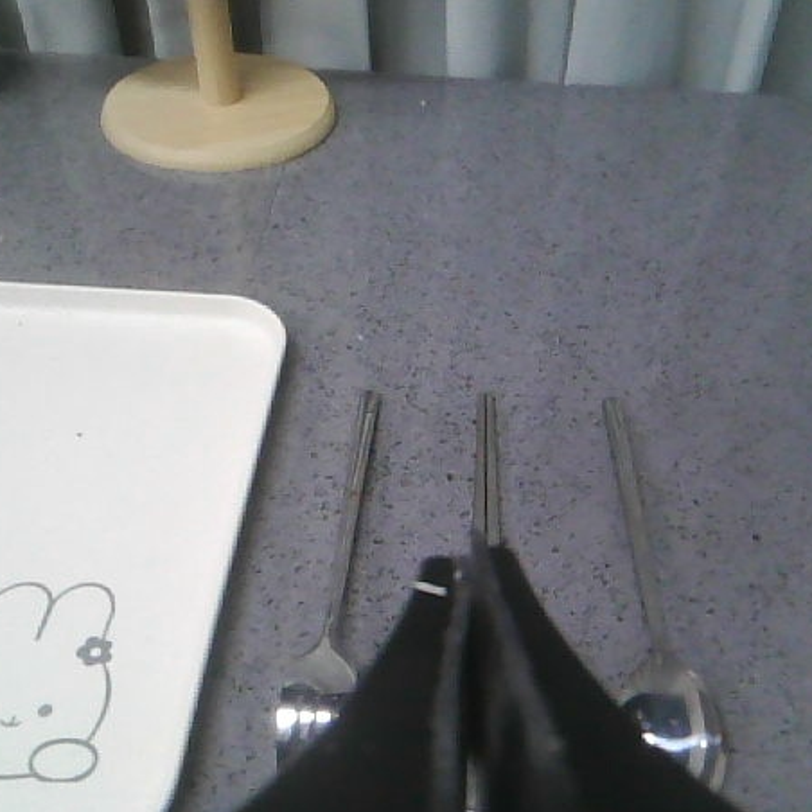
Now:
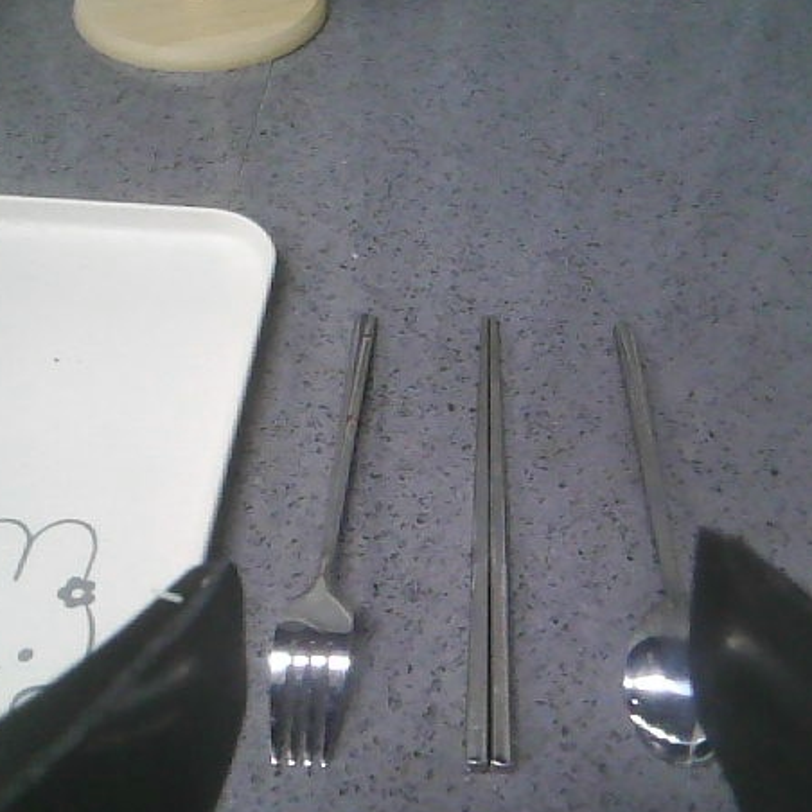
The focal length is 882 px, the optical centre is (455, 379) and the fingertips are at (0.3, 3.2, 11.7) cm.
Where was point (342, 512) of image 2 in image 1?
[346, 576]
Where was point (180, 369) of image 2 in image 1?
[195, 442]
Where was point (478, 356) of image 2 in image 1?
[475, 429]
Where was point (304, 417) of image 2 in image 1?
[311, 487]
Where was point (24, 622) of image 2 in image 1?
[44, 679]
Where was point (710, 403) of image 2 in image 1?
[694, 472]
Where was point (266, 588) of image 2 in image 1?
[274, 647]
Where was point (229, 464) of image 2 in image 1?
[240, 531]
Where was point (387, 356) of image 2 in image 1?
[389, 430]
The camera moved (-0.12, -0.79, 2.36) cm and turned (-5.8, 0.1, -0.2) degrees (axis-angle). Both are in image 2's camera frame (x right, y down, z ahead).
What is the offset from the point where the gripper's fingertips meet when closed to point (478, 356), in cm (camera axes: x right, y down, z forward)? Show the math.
Same point in image 1: (475, 429)
Lens distortion: small
With the camera's turn undone = (475, 429) rotated by (5.8, -0.1, 0.2) degrees = (473, 340)
Disparity in y = 340 - 356 = -16 px
Pixels from centre = 340 - 379 = -39 px
Depth = (focal length × move down - pixels from centre × move ahead) / disparity = (882 × (-0.79) - (-39) × 2.36) / (-16) = (-696.78 - (-92.04)) / (-16) = -604.74 / (-16) = 37.8 cm
Right of the camera = (x - centre x) × depth / focal length = (478 - 455) × 37.8 / 882 = 1.0 cm
Down from the camera = (y - centre y) × depth / focal length = (356 - 379) × 37.8 / 882 = -1.0 cm
Offset = (right, down, depth) - fingertips = (1.0, -1.0, 37.8) - (0.3, 3.2, 11.7) = (0.7, -4.2, 26.1) cm
Would the fingertips close on that exact spot? no
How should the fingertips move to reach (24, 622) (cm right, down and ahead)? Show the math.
Same point in image 1: (44, 679)
Lens distortion: small
With the camera's turn undone = (44, 679) rotated by (5.8, -0.1, 0.2) degrees = (53, 581)
Disparity in y = 581 - 622 = -41 px
Pixels from centre = 581 - 379 = 202 px
Depth = (focal length × move down - pixels from centre × move ahead) / disparity = (882 × (-0.79) - 202 × 2.36) / (-41) = (-696.78 - 476.72) / (-41) = -1173.5 / (-41) = 28.6 cm
Right of the camera = (x - centre x) × depth / focal length = (24 - 455) × 28.6 / 882 = -14.0 cm
Down from the camera = (y - centre y) × depth / focal length = (622 - 379) × 28.6 / 882 = 7.9 cm
Offset = (right, down, depth) - fingertips = (-14.0, 7.9, 28.6) - (0.3, 3.2, 11.7) = (-14.3, 4.7, 16.9) cm
Would the fingertips close on that exact spot? no
